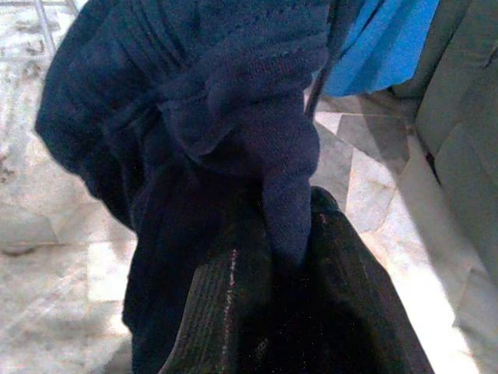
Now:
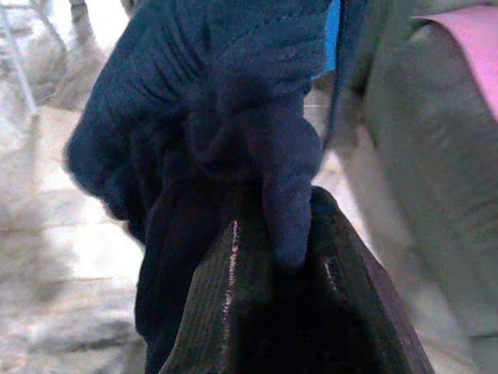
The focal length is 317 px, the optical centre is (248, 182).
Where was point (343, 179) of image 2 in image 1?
[398, 196]
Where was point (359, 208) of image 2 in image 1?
[415, 225]
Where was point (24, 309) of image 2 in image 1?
[76, 331]
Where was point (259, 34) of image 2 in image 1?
moved
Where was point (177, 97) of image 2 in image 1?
moved
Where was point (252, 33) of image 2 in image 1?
moved
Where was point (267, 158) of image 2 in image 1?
on the gripper
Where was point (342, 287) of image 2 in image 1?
on the gripper
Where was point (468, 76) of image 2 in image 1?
out of view
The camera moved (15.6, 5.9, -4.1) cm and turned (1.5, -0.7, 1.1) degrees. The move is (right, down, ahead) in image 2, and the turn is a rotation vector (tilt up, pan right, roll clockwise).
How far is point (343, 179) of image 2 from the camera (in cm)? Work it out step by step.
Same point in image 1: (398, 196)
Lens distortion: small
Corrected for the turn = (398, 196) rotated by (-1.5, 0.7, -1.1) degrees = (403, 201)
Shift in x = 403 - 343 = 60 px
Pixels from centre = 403 - 248 = 155 px
Depth = (focal length * move right - pixels from centre * move ahead) / shift = (317 * 15.6 - 155 * (-4.1)) / 60 = (4945.2 - (-635.5)) / 60 = 5580.7 / 60 = 93.0 cm
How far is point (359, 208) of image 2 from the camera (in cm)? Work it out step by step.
Same point in image 1: (415, 225)
Lens distortion: small
Corrected for the turn = (415, 225) rotated by (-1.5, 0.7, -1.1) degrees = (422, 231)
Shift in x = 422 - 359 = 63 px
Pixels from centre = 422 - 248 = 174 px
Depth = (focal length * move right - pixels from centre * move ahead) / shift = (317 * 15.6 - 174 * (-4.1)) / 63 = (4945.2 - (-713.4)) / 63 = 5658.6 / 63 = 89.8 cm
